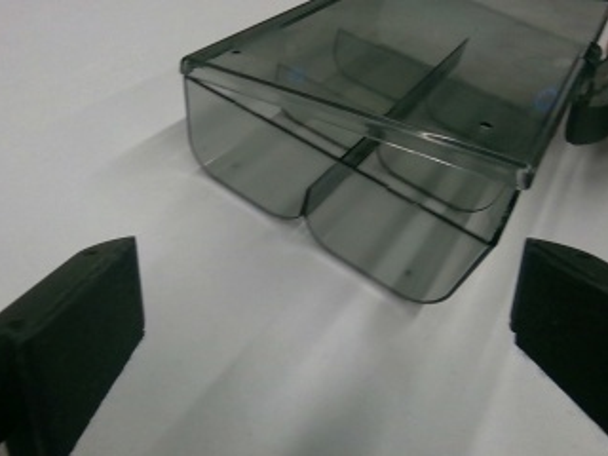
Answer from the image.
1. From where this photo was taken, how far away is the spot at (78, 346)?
approx. 0.066 metres
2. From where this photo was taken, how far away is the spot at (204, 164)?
approx. 0.179 metres
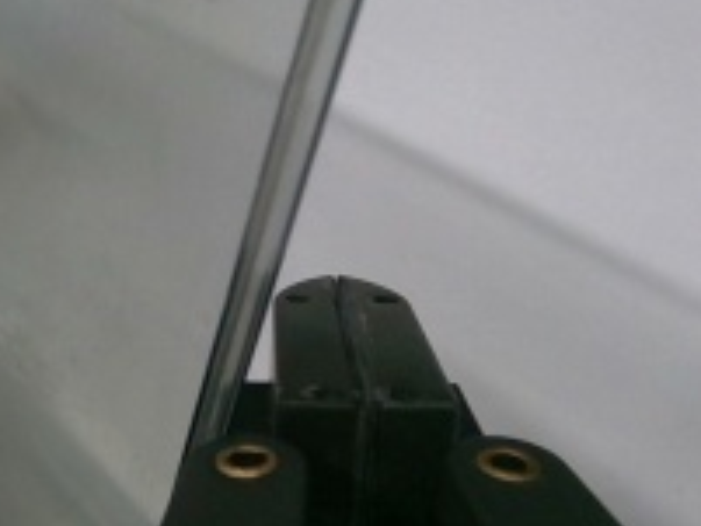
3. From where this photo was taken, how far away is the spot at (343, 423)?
approx. 0.073 metres
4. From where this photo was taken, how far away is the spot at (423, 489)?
approx. 0.072 metres
